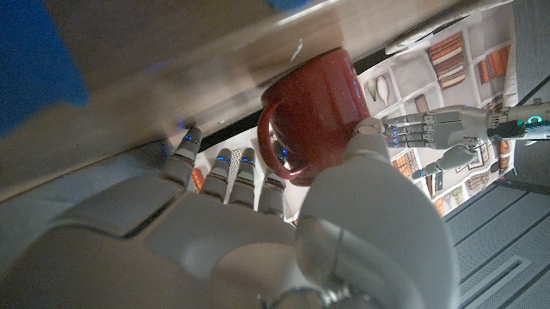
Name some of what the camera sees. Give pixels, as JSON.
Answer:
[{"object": "cup", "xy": [314, 108]}]

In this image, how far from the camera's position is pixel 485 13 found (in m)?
0.862

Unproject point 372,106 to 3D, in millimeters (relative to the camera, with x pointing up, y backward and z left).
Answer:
(208, -820, -436)

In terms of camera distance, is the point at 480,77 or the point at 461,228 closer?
the point at 480,77

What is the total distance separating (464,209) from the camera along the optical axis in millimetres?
1732

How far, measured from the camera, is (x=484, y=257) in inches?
54.12

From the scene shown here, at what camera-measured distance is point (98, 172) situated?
118mm

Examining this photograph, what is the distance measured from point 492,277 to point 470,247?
0.806 feet

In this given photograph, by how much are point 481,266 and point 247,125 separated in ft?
6.128

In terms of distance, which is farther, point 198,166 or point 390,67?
point 390,67

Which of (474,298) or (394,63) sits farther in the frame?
(474,298)

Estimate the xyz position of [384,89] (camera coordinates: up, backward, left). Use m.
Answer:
(0.280, -0.830, -0.493)

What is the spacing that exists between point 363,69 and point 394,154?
0.382 m

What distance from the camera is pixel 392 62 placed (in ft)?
2.734

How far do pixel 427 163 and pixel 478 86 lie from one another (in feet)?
1.353

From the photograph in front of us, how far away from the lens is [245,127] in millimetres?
739

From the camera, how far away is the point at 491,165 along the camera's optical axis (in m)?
0.985

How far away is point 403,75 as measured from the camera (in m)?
0.847
